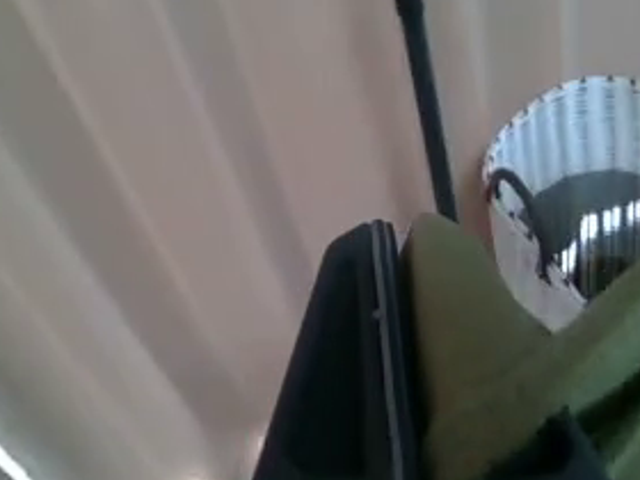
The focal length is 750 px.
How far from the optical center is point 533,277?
2.746 ft

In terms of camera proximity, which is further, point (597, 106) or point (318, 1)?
point (597, 106)

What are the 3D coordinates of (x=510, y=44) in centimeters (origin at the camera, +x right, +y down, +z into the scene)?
(26.8, -27.5, 107.2)

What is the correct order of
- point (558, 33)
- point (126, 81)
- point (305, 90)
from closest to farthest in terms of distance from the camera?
point (126, 81) < point (305, 90) < point (558, 33)

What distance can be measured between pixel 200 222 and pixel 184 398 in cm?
26.1

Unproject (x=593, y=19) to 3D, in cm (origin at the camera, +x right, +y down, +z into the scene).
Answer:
(41.1, -33.3, 114.5)

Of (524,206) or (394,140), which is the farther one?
(394,140)

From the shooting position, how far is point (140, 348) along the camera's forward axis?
948mm

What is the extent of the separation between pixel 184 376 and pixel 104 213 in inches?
10.84

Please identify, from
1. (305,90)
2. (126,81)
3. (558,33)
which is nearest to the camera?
(126,81)

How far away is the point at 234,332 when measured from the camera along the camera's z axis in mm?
1059

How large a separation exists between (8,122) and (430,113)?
414 mm

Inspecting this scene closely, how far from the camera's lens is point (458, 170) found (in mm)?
1136

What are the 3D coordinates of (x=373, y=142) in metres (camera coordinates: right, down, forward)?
(0.072, -0.132, 1.030)

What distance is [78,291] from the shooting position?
2.869ft

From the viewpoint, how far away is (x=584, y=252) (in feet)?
3.910

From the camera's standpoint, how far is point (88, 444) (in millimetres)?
1005

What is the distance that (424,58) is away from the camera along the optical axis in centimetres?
73.3

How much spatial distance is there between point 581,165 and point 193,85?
611 mm

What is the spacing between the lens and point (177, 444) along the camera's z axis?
108.2 cm

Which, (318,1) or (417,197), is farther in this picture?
(417,197)

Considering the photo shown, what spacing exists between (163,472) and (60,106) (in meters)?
0.580

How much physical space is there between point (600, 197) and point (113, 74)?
735 mm
